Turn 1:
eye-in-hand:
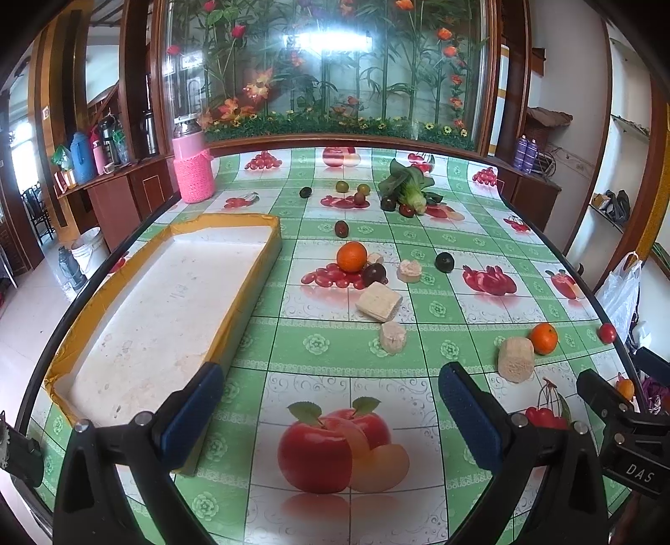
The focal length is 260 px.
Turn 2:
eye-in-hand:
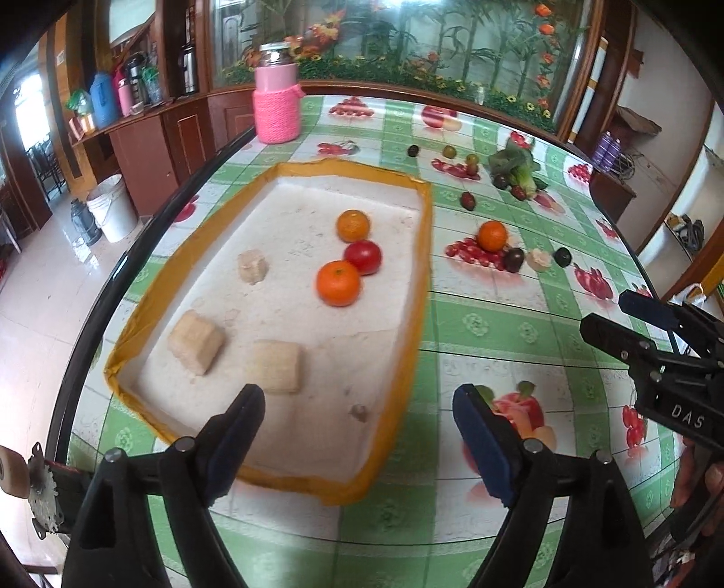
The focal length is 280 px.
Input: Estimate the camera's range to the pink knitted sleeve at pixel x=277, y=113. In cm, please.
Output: 34.8 cm
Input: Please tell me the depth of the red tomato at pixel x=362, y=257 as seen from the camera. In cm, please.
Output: 21.9 cm
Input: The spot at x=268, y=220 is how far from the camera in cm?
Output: 27.1 cm
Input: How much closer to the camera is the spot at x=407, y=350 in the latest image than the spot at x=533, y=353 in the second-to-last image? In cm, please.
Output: 2.3 cm
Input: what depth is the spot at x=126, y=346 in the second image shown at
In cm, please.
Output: 14.6 cm
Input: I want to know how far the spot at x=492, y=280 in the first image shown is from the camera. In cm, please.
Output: 29.5 cm
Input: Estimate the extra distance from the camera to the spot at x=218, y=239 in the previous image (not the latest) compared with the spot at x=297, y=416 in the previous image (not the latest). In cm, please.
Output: 16.4 cm
